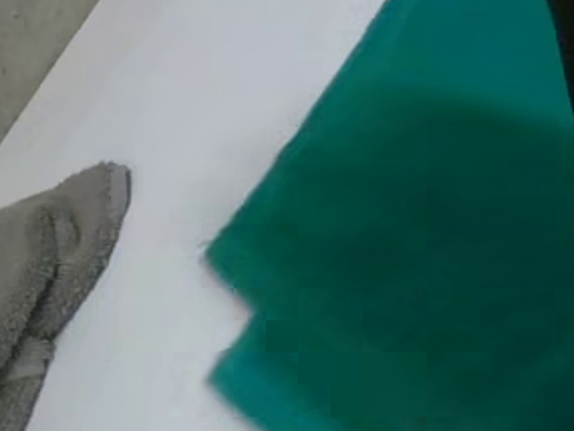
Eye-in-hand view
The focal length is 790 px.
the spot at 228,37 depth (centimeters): 41
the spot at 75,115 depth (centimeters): 54
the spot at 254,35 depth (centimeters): 39
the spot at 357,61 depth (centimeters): 31
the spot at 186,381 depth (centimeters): 29
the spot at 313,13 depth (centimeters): 35
